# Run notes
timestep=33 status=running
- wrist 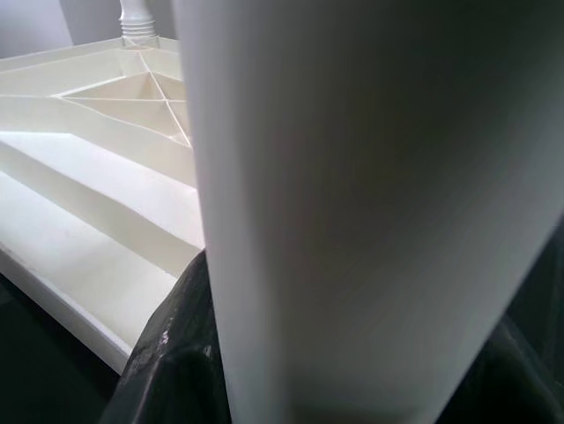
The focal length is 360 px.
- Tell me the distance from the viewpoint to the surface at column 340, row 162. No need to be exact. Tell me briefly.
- The surface at column 340, row 162 sits about 2 in away.
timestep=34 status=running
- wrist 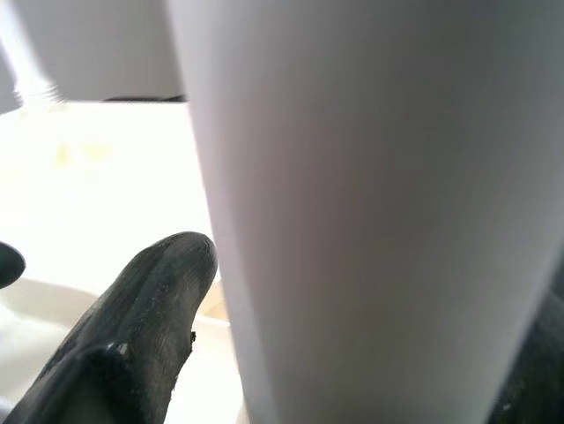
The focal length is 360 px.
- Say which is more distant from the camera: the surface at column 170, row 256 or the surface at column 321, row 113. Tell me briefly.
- The surface at column 170, row 256, it's more distant.
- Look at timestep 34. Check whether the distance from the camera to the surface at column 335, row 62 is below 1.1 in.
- no
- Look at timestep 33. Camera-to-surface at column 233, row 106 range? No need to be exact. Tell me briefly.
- Depth: 2 in.
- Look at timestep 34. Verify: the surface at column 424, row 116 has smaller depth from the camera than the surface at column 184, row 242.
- yes
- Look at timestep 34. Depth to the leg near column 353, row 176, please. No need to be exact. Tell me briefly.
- 2 in or so.
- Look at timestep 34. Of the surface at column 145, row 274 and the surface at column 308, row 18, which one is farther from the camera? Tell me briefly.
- It would be the surface at column 145, row 274.
